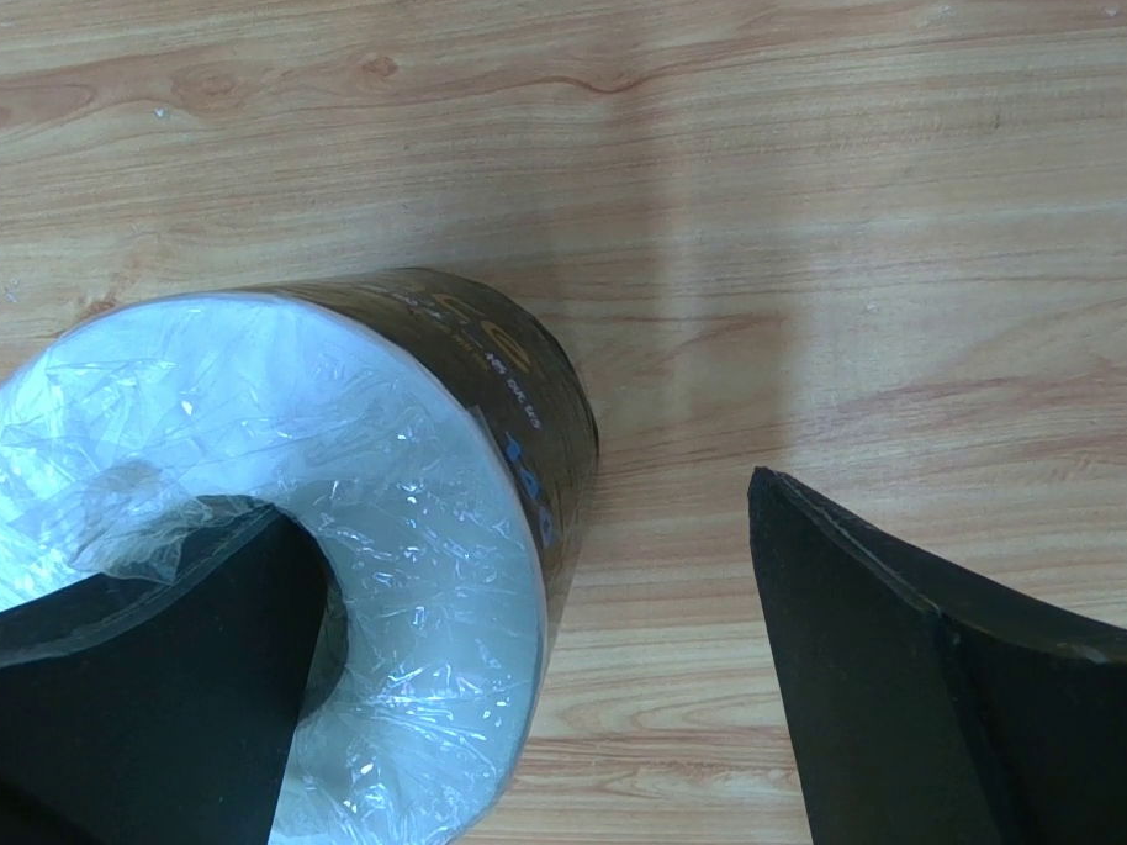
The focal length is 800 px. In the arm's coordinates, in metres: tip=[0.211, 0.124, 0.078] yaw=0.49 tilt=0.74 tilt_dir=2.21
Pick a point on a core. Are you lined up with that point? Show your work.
Core: pixel (321, 439)
Spot straight below the gripper: (539, 489)
Gap right in the picture ≈ -0.023 m
Gap up in the picture ≈ 0.018 m
Picture right, in the arm's axes = (cos(yaw), sin(yaw)) = (cos(0.49), sin(0.49)) = (0.882, 0.471)
Picture up, in the arm's axes = (-sin(yaw), cos(yaw)) = (-0.471, 0.882)
Move = gap right × picture right + gap up × picture up = -0.023 × (0.882, 0.471) + 0.018 × (-0.471, 0.882) = (-0.029, 0.005) m
Goal = tip + move = (0.211, 0.124) + (-0.029, 0.005) = (0.182, 0.129) m
Distance to move = √((-0.029)² + 0.005²) = 0.029 m
Lined up (within 0.02 m)? 0.029 ≥ 0.02, so no
